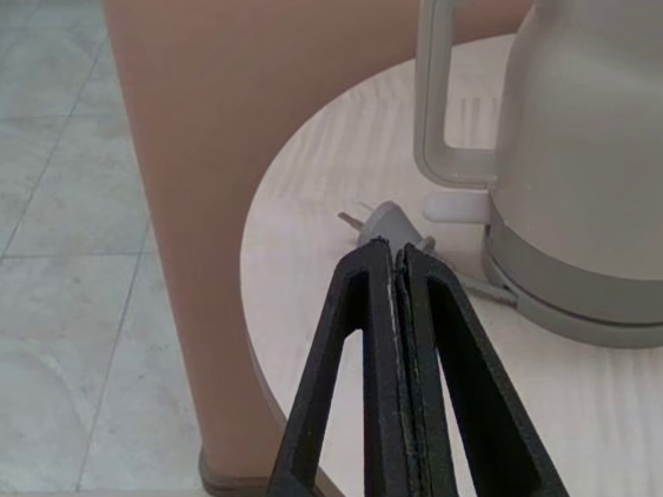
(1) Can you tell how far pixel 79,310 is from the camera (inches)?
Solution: 59.9in
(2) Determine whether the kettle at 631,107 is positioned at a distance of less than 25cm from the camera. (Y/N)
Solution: N
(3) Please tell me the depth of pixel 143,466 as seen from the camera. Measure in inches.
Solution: 48.5in
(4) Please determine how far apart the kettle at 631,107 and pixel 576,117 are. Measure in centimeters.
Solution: 2.4cm
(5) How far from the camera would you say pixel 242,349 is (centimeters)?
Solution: 100.4cm
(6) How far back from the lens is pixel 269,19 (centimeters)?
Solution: 72.3cm
